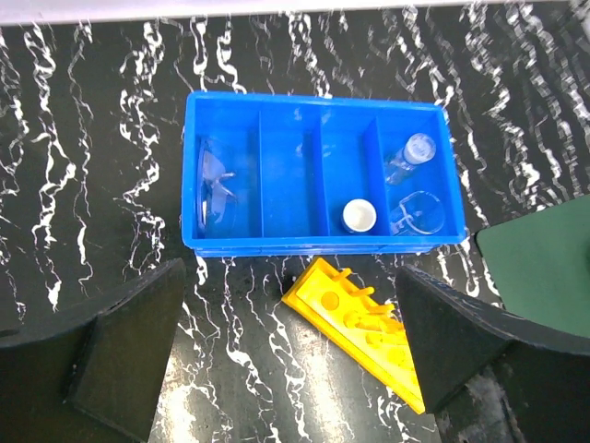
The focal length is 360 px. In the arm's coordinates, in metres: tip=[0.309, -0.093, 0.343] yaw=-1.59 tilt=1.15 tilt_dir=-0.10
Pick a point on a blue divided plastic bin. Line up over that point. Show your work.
Blue divided plastic bin: pixel (275, 165)
Where the gripper would land: (250, 308)
Gap right in the picture ≈ 0.026 m
Gap up in the picture ≈ 0.203 m
Picture right, in the arm's axes = (cos(yaw), sin(yaw)) = (cos(-1.59), sin(-1.59)) = (-0.019, -1.000)
Picture up, in the arm's axes = (-sin(yaw), cos(yaw)) = (1.000, -0.019)
Move = gap right × picture right + gap up × picture up = 0.026 × (-0.019, -1.000) + 0.203 × (1.000, -0.019) = (0.203, -0.030) m
New position = tip + move = (0.309, -0.093) + (0.203, -0.030) = (0.512, -0.123) m
Length of the move = √(0.203² + (-0.030)²) = 0.205 m
Lined up already (within 0.02 m)? 0.205 ≥ 0.02, so no
